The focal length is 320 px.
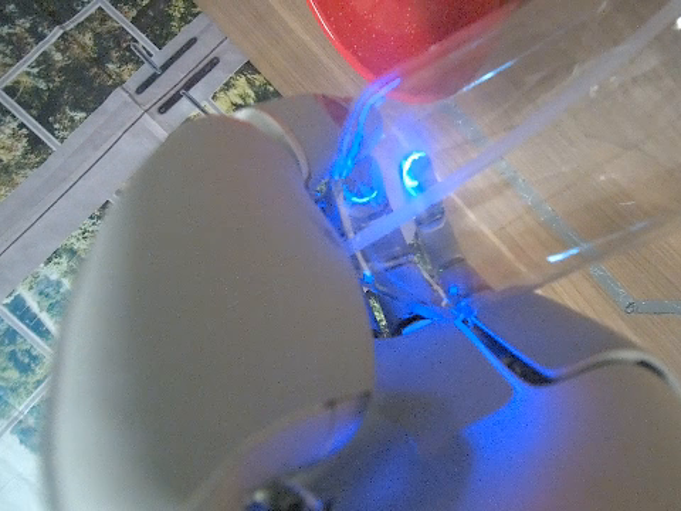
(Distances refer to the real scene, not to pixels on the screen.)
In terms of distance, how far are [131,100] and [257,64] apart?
7.83 inches

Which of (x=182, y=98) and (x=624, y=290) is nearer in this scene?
(x=624, y=290)

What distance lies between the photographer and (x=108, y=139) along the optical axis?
500 millimetres

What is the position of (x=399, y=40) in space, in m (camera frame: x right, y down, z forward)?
(0.044, -0.144, 0.234)

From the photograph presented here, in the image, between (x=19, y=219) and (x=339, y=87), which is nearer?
(x=339, y=87)

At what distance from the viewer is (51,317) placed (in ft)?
1.514

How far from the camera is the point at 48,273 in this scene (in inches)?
18.46

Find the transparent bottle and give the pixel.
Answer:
(590, 142)

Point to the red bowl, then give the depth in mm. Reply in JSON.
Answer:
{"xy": [392, 26], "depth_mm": 234}

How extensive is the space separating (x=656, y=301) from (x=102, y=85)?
0.732 metres

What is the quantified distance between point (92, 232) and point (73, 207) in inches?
1.68

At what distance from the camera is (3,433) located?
435mm

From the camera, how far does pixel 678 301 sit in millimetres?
242

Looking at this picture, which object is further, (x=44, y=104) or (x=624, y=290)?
(x=44, y=104)

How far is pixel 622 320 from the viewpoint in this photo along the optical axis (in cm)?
30.3

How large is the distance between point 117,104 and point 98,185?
0.119 meters

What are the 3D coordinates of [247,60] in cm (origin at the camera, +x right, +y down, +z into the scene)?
(-15.2, -29.5, 53.9)

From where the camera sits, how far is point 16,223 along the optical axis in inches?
18.66

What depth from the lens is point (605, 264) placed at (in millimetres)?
272
